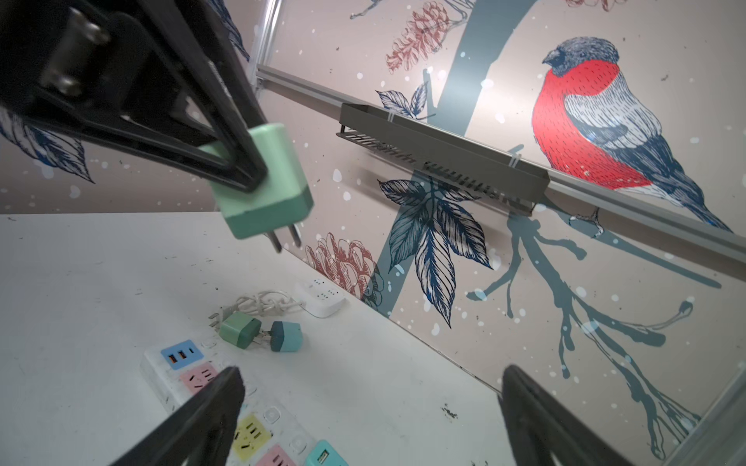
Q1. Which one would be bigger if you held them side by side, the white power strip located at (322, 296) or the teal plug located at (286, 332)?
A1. the white power strip

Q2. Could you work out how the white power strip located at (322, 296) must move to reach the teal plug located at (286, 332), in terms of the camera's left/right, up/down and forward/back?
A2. 1.4 inches to the left, 0.9 inches down, 5.0 inches back

